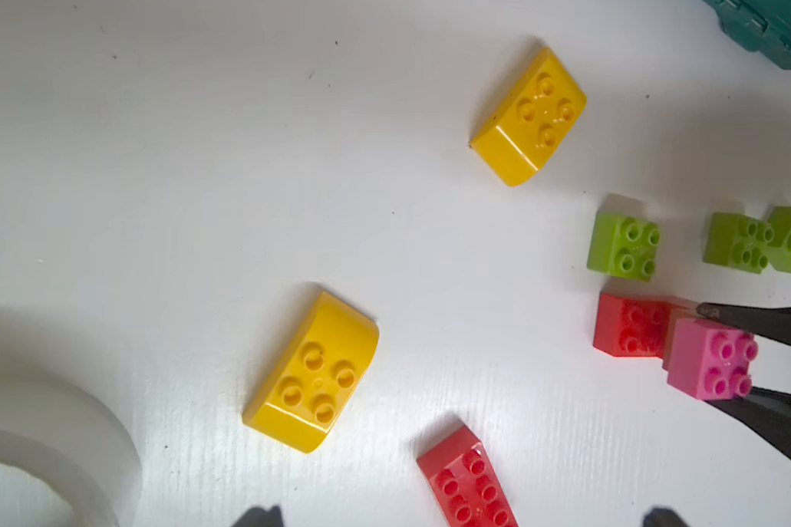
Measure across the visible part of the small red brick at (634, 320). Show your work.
Real span ≈ 3.0 cm
Endpoints: (630, 355), (637, 299)
Span in pixels = sqrt((637 - 630)^2 + (355 - 299)^2) = 56 px
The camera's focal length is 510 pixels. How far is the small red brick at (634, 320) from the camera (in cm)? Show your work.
Distance from the camera = focal length * real span / span in pixels = 510 * 3.0 / 56 = 27.3 cm
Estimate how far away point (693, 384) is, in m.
0.24
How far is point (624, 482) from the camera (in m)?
0.32
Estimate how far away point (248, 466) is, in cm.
23.0
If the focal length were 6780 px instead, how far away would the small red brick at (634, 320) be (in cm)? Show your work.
Distance from the camera = focal length * real span / span in pixels = 6780 * 3.0 / 56 = 363.2 cm
